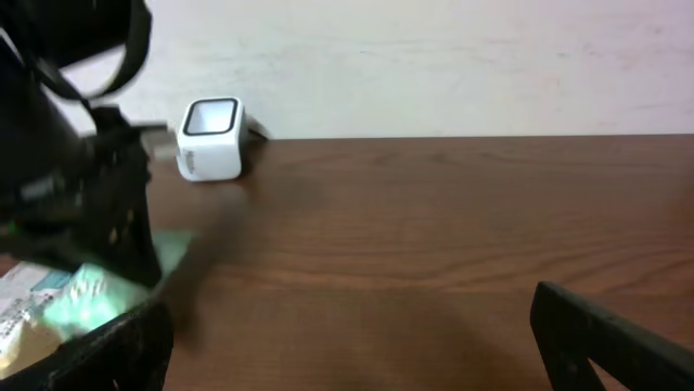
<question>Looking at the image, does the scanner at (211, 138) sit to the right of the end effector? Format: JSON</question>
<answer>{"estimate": false}</answer>
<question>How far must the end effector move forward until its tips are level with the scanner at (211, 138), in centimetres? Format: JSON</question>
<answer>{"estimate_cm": 38.5}</answer>
